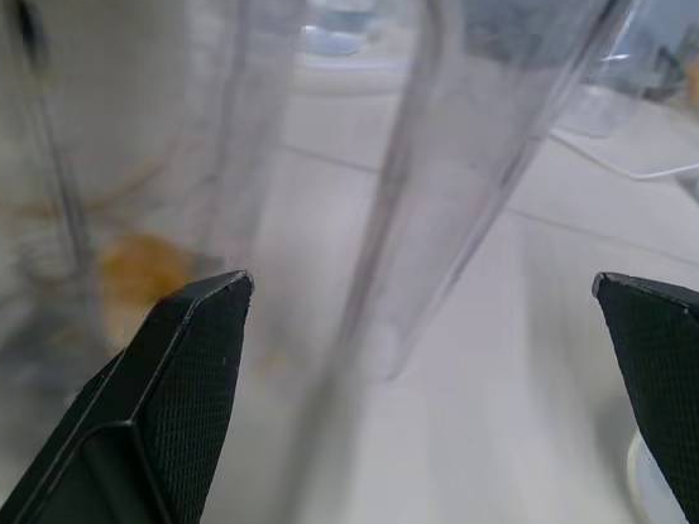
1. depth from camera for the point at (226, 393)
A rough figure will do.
approx. 0.09 meters
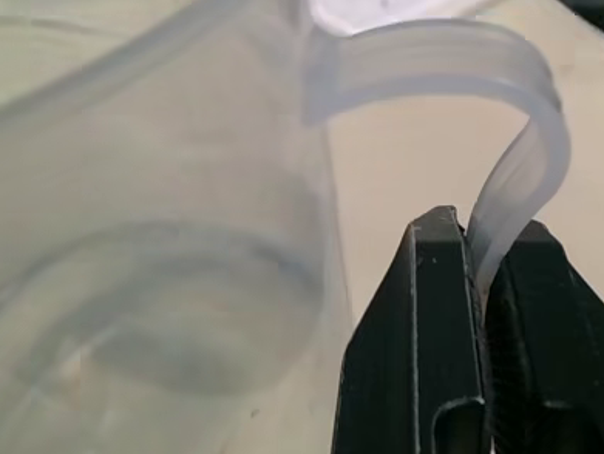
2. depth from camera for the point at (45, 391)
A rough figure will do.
approx. 0.17 meters
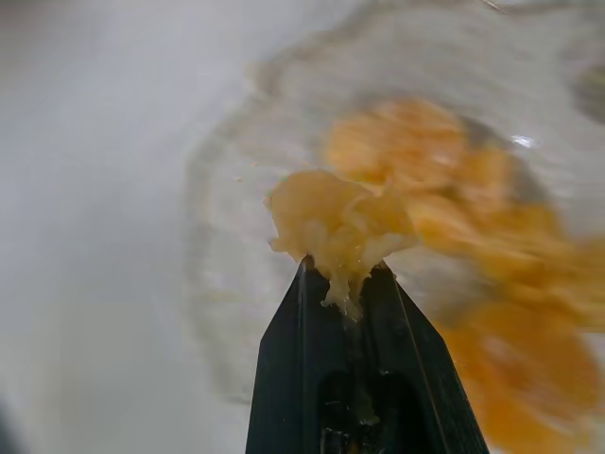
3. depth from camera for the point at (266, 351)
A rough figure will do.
approx. 0.07 meters
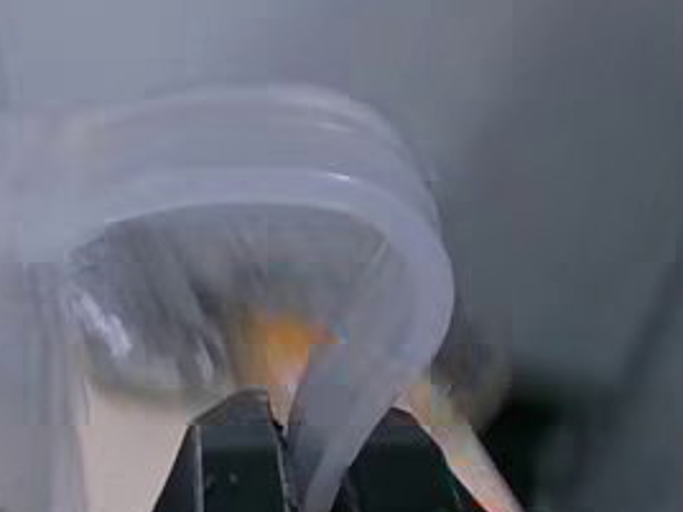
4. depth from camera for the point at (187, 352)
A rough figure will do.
approx. 0.45 meters
